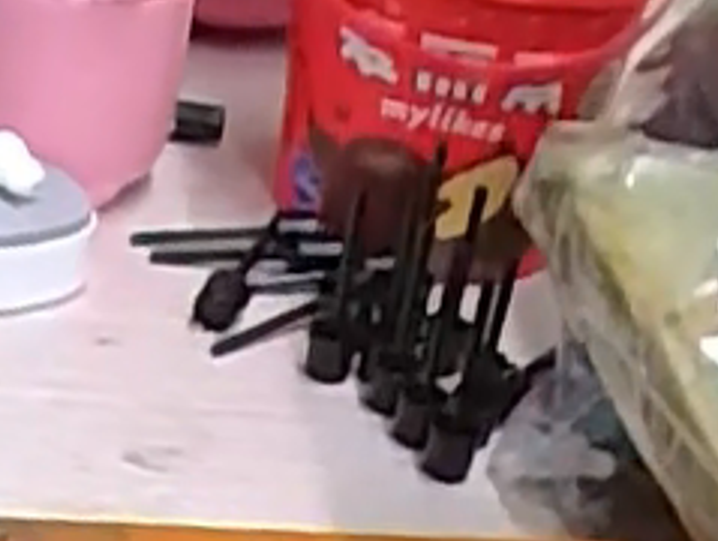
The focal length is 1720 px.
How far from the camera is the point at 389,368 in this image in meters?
0.520

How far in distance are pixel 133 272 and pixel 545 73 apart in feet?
0.487

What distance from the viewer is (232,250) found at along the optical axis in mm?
568

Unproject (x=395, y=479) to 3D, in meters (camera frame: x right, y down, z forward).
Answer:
(0.010, 0.060, 0.494)

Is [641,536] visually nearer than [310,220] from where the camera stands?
Yes

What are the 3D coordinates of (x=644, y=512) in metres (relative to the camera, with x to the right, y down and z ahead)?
(0.080, 0.068, 0.480)

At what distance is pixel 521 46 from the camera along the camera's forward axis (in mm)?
539

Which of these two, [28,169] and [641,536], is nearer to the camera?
[641,536]

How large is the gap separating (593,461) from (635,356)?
0.168 m

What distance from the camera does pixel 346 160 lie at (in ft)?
1.892

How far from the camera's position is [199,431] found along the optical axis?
494mm

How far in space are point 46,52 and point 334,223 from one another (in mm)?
110

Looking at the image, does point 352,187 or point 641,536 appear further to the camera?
point 352,187

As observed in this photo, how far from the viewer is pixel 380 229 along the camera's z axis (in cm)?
56.9

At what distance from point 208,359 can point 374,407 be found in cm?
5.4

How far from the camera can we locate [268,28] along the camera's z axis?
2.423 feet

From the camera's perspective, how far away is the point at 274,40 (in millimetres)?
741

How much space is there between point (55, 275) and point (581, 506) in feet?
0.580

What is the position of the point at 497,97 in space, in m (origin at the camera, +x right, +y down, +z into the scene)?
(0.044, -0.055, 0.544)

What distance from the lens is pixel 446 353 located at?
1.759 ft

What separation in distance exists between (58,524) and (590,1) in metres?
0.229
